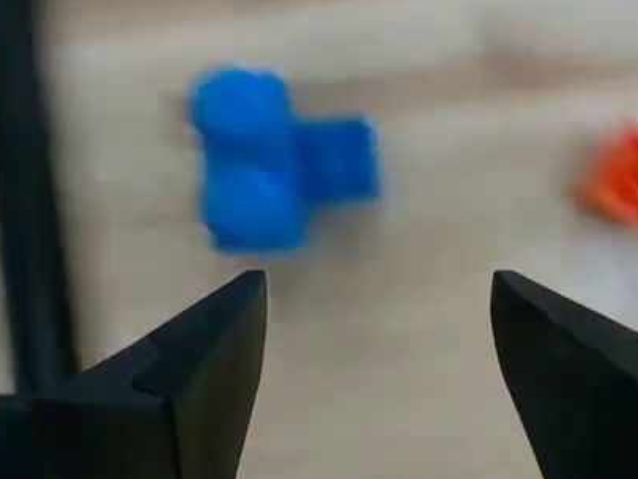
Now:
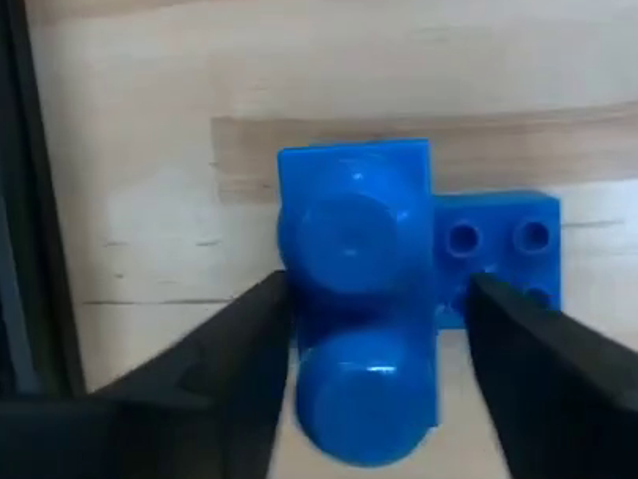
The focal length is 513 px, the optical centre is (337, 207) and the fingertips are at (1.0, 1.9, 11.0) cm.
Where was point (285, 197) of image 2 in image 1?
[197, 95]
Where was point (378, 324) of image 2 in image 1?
[256, 164]
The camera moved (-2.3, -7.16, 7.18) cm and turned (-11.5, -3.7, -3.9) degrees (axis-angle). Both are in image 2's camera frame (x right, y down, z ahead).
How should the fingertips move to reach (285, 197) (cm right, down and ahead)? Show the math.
Match in image 1: (197, 95)
Lens distortion: small
With the camera's turn undone = (197, 95) rotated by (11.5, 3.7, 3.9) degrees = (236, -26)
Parallax in y = -26 - 197 = -223 px
Pixels from centre = -26 - 207 = -233 px
Depth = (focal length * move down - pixels from centre * move ahead) / parallax = (513 * (-7.16) - (-233) * 7.18) / (-223) = (-3673.08 - (-1672.94)) / (-223) = -2000.14 / (-223) = 9.0 cm
Right of the camera = (x - centre x) * depth / focal length = (285 - 337) * 9.0 / 513 = -0.9 cm
Down from the camera = (y - centre y) * depth / focal length = (197 - 207) * 9.0 / 513 = -0.2 cm
Offset = (right, down, depth) - fingertips = (-0.9, -0.2, 9.0) - (1.0, 1.9, 11.0) = (-1.9, -2.1, -2.0) cm
Between the fingers? no
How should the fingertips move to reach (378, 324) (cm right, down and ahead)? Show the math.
Match in image 1: (256, 164)
Lens distortion: small
With the camera's turn undone = (256, 164) rotated by (11.5, 3.7, 3.9) degrees = (294, 53)
Parallax in y = 53 - 324 = -271 px
Pixels from centre = 53 - 207 = -154 px
Depth = (focal length * move down - pixels from centre * move ahead) / parallax = (513 * (-7.16) - (-154) * 7.18) / (-271) = (-3673.08 - (-1105.72)) / (-271) = -2567.36 / (-271) = 9.5 cm
Right of the camera = (x - centre x) * depth / focal length = (378 - 337) * 9.5 / 513 = 0.8 cm
Down from the camera = (y - centre y) * depth / focal length = (324 - 207) * 9.5 / 513 = 2.2 cm
Offset = (right, down, depth) - fingertips = (0.8, 2.2, 9.5) - (1.0, 1.9, 11.0) = (-0.2, 0.3, -1.5) cm
Between the fingers? yes
